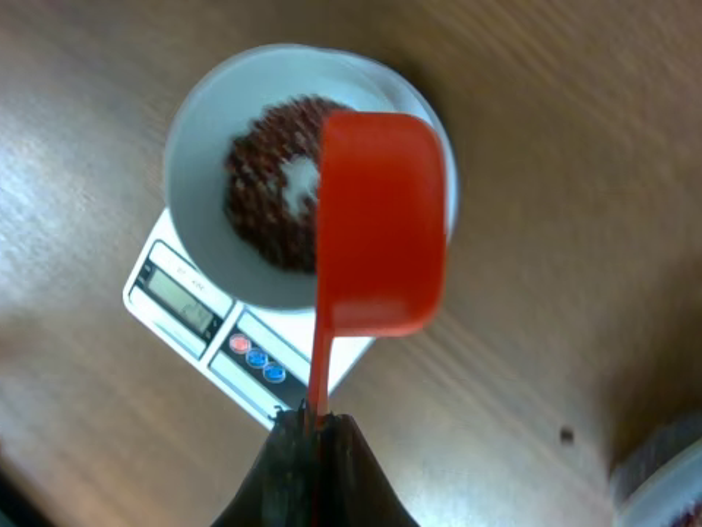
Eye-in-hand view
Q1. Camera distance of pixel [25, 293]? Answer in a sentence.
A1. The estimated depth of pixel [25, 293] from the camera is 35.8 cm.

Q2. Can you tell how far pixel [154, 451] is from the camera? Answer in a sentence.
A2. In camera coordinates, pixel [154, 451] has a depth of 35.2 cm.

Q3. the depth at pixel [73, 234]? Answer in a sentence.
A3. Pixel [73, 234] has a depth from the camera of 34.2 cm.

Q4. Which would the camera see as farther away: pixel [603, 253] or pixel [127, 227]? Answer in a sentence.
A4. Of pixel [603, 253] and pixel [127, 227], the one sitting further away is pixel [127, 227].

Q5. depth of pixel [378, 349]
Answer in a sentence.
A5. Relative to the camera, pixel [378, 349] sits at a depth of 30.6 cm.

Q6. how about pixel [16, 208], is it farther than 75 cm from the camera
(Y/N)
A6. N

